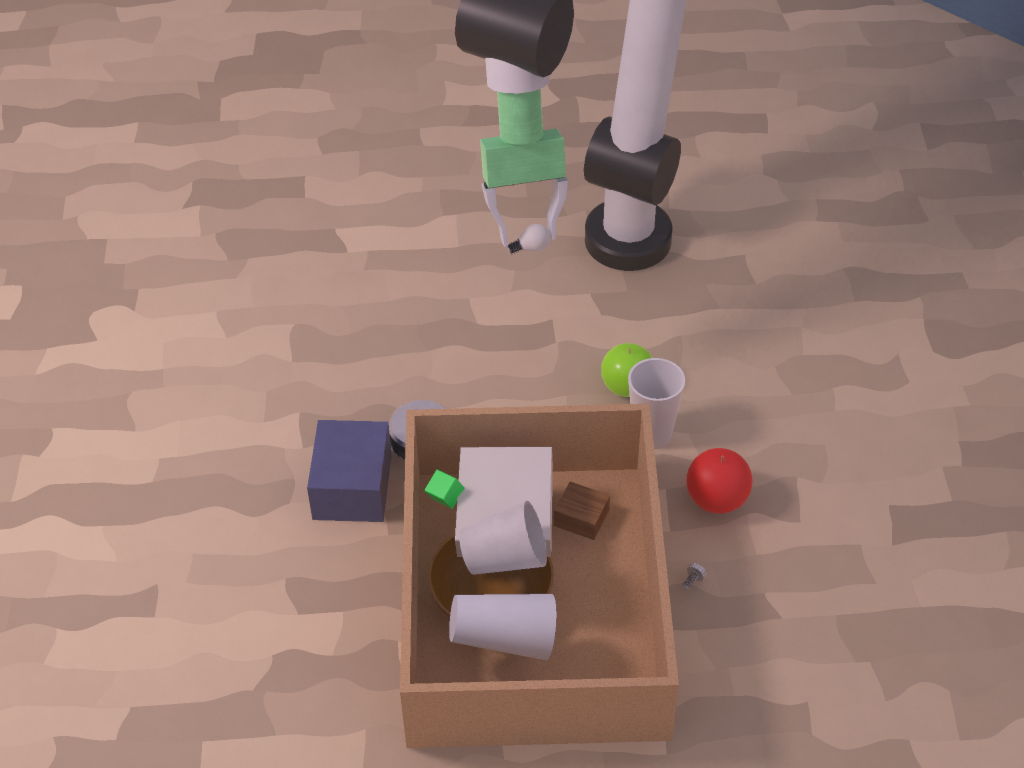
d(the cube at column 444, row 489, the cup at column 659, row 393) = 0.34 m
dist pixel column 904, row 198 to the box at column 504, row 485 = 0.85 m
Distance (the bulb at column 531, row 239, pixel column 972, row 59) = 1.04 m
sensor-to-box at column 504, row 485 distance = 2.02 m
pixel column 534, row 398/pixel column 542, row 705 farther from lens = pixel column 534, row 398
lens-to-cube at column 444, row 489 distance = 1.99 m
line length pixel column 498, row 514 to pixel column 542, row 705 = 0.23 m
